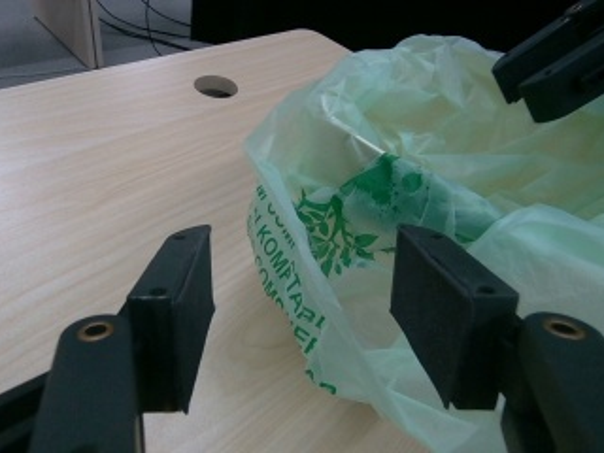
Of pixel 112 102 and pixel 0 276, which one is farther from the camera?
pixel 112 102

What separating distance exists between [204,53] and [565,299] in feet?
1.594

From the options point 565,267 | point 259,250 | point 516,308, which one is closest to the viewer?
point 516,308

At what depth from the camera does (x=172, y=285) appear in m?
0.073

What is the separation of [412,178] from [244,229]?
0.181 metres

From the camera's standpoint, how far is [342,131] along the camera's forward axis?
0.174 meters

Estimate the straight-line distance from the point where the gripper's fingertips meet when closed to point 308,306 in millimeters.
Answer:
50

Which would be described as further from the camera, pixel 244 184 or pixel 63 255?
pixel 244 184

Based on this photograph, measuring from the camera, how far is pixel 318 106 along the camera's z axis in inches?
7.27

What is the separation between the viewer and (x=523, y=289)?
0.140 m

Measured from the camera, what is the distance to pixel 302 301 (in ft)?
0.534

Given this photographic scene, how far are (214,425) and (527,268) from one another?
0.559 feet

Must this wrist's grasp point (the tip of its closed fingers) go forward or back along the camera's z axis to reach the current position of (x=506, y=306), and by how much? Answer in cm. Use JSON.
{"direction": "back", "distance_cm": 4.0}

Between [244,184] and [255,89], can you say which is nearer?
[244,184]

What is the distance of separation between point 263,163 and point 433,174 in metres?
0.076

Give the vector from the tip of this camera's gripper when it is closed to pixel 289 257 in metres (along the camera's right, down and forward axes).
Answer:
(-0.006, 0.006, 0.063)

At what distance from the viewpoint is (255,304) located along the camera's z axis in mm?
273

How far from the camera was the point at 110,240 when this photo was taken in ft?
0.914

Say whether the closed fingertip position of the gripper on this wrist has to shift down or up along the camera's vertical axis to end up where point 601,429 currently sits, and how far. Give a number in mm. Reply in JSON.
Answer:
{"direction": "down", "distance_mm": 17}

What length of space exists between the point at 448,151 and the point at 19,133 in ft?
1.107

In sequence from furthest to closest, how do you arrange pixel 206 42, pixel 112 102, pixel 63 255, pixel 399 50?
pixel 206 42 → pixel 112 102 → pixel 63 255 → pixel 399 50

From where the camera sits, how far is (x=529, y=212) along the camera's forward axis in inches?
5.66

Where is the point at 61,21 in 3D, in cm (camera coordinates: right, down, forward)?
(-99.1, -84.5, 160.5)

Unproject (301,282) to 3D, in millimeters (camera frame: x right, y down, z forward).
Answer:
(-1, 22, 166)

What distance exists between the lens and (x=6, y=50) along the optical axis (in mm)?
1571

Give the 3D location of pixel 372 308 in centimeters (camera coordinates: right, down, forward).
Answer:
(3.1, 3.7, 18.5)

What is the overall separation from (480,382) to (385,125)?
0.175m
